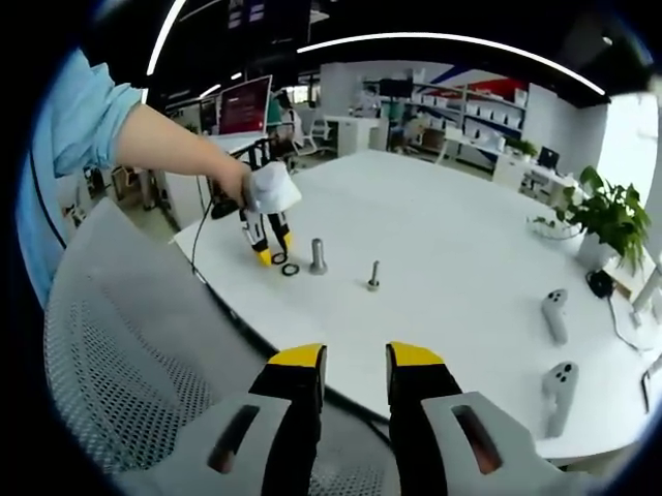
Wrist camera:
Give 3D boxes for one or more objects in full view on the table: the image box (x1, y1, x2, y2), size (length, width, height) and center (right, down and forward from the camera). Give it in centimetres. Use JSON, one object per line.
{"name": "small metal bolt", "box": [309, 239, 328, 275], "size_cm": [2.9, 1.5, 6.7], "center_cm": [-2.2, 1.9, 39.1]}

